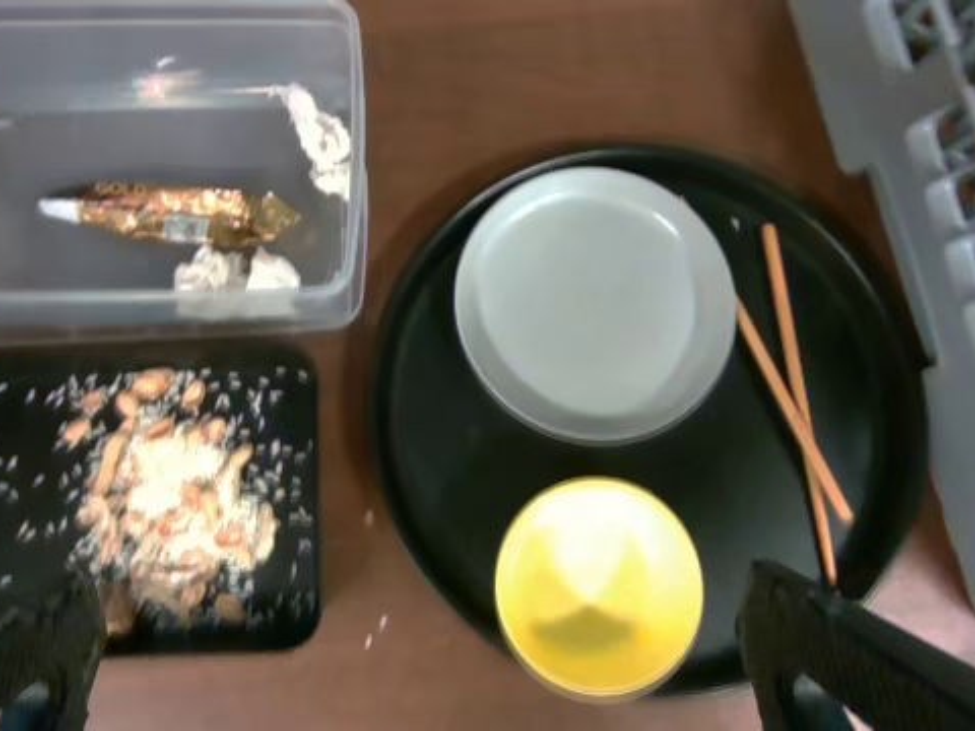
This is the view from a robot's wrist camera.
The yellow bowl has a depth from the camera of 16.2in.
The physical width of the white plate comes out to 7.3in.
Between the yellow bowl at (598, 565) and the white plate at (594, 275), the distance is 7.6in.
The white plate has a depth from the camera of 18.0in.
